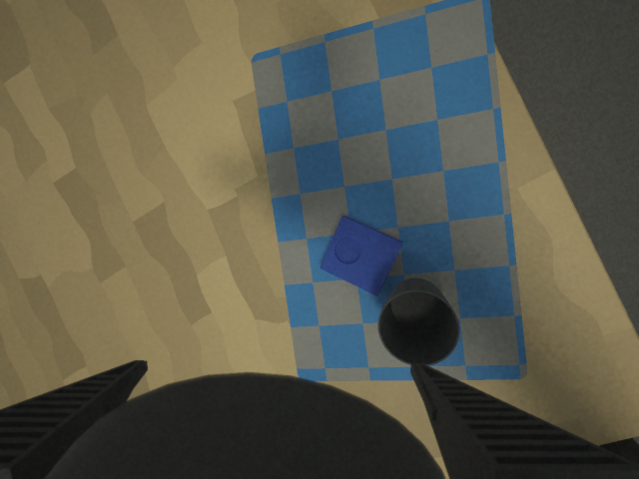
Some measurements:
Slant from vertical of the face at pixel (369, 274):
90°
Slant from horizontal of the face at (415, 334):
85°
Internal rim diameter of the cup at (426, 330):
0.062 meters
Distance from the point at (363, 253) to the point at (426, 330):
0.099 meters
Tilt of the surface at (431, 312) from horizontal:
0°
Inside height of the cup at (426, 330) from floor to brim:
0.071 meters
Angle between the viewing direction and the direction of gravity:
16°
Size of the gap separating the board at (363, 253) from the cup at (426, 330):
0.011 meters
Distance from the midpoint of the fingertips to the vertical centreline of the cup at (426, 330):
0.068 meters
